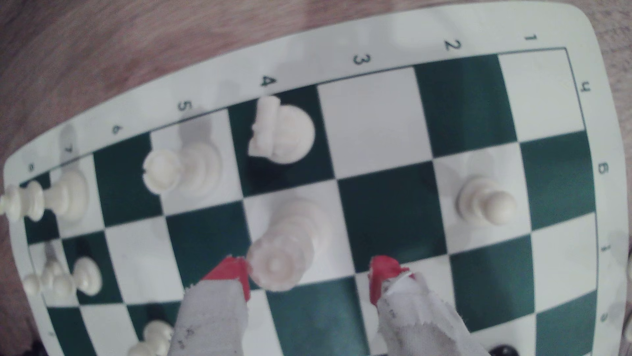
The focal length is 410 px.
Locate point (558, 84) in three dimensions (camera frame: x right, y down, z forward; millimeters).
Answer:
(93, -42, 137)

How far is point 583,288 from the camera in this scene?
14.2cm

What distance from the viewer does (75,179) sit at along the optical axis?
0.153 metres

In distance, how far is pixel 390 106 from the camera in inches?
5.67

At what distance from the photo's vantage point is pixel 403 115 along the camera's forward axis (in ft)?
0.472

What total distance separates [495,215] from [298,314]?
84 millimetres

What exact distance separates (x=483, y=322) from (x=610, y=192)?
0.266ft

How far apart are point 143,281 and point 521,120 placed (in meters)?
0.171

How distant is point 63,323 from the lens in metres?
0.165

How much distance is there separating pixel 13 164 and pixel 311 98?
181mm

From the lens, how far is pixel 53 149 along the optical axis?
0.157 m

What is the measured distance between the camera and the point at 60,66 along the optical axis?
154 millimetres

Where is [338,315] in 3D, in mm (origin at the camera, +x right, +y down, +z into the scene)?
(2, 50, 151)

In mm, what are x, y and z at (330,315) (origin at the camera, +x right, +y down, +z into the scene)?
(-1, 50, 152)

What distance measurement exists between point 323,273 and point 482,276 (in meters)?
0.062

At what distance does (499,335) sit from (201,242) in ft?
0.422

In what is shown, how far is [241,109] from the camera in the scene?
148 mm

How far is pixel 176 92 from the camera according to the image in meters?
0.150
